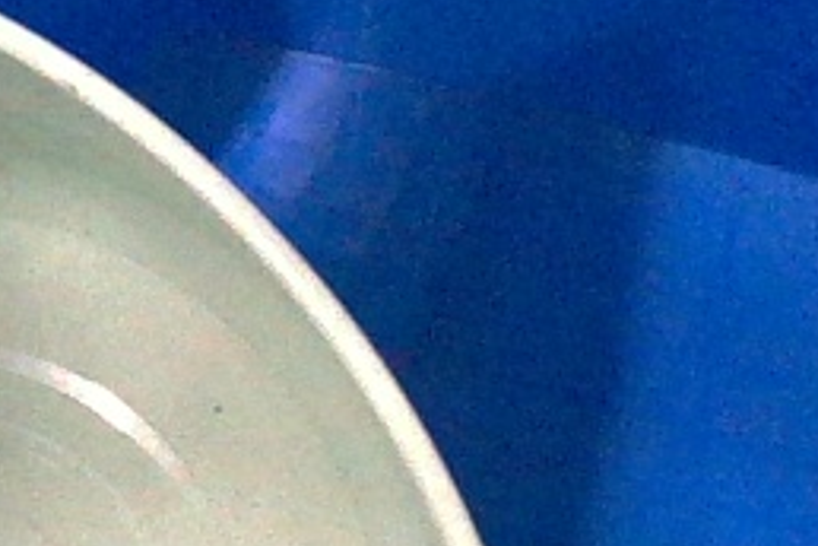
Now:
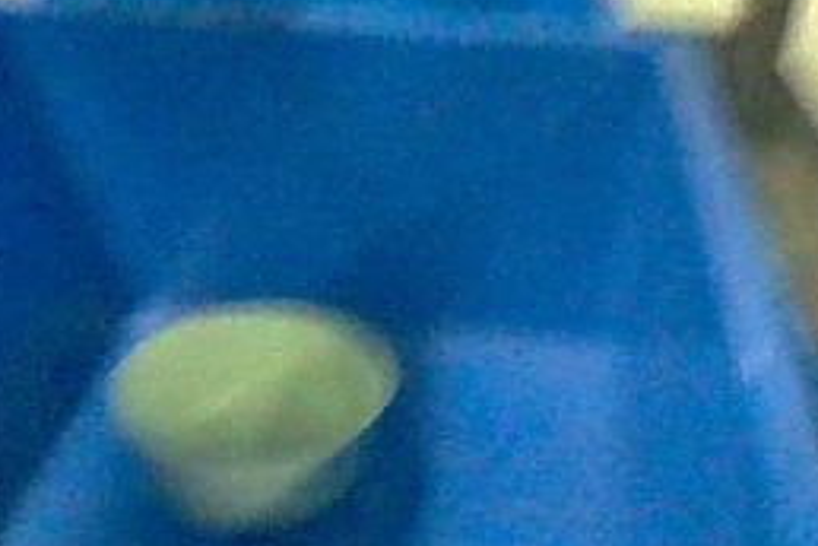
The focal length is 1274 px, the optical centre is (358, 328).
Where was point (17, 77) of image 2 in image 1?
out of view
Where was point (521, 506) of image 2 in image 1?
[750, 401]
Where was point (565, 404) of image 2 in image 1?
out of view
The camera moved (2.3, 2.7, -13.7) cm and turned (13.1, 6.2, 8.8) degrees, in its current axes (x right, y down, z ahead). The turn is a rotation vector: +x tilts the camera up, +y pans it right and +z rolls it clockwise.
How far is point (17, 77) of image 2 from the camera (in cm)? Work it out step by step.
Match in image 1: out of view, so can't triangulate
Depth ~ 64.0 cm
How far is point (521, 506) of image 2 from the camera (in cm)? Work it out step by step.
Match in image 1: (750, 401)
Lens distortion: small
With the camera's turn undone = (750, 401) rotated by (-13.1, -6.2, -8.8) degrees = (643, 643)
Parallax in y = 643 - 506 = 137 px
Pixels from centre = 643 - 328 = 315 px
Depth = (focal length * move down - pixels from centre * move ahead) / parallax = (1274 * 2.7 - 315 * (-13.7)) / 137 = (3439.8 - (-4315.5)) / 137 = 7755.3 / 137 = 56.6 cm
